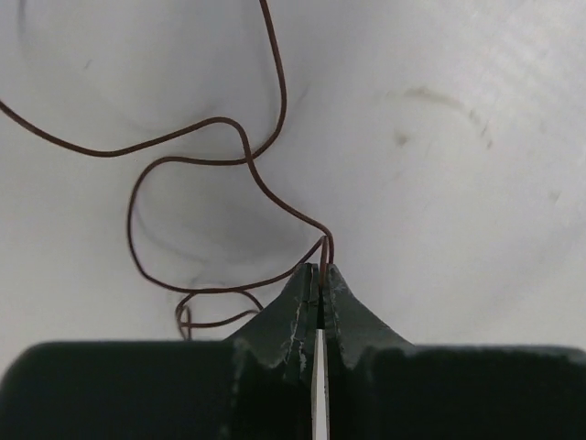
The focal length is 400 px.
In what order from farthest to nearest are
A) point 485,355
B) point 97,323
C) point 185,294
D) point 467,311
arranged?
1. point 97,323
2. point 185,294
3. point 467,311
4. point 485,355

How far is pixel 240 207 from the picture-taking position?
0.531 ft

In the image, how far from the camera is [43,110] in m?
0.153

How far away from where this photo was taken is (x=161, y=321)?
20.7 cm

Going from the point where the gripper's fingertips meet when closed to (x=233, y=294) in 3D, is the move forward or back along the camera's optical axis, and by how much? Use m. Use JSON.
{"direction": "forward", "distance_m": 0.040}

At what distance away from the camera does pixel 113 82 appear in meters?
0.143

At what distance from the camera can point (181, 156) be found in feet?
0.504

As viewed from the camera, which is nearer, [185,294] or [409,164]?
[409,164]

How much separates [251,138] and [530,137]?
3.85 inches

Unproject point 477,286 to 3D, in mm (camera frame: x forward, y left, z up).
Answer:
(163, -80, -29)

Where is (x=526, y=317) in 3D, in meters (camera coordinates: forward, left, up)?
(0.167, -0.106, -0.044)

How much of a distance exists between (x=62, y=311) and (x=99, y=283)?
0.035 metres

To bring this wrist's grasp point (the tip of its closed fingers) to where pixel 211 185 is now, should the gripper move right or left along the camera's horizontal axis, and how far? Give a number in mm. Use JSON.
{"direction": "left", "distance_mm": 43}

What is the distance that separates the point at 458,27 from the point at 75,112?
137 mm

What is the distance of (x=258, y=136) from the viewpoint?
144 millimetres

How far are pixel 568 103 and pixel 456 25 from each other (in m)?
0.045

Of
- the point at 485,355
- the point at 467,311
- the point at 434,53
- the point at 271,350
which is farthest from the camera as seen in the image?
the point at 467,311

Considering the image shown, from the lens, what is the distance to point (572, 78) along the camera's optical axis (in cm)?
11.4

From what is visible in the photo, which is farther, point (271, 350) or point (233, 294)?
point (233, 294)

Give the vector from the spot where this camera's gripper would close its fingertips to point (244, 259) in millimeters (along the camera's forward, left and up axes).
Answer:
(28, 33, 3)

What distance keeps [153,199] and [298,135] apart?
0.068 meters

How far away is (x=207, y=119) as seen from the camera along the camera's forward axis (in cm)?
14.4

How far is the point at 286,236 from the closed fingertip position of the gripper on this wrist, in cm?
2.6

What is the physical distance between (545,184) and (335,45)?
0.294 feet

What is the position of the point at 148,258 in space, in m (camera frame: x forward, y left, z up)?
(0.185, 0.066, -0.018)

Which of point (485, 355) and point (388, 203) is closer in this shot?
point (485, 355)

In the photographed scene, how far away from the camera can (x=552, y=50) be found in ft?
0.367
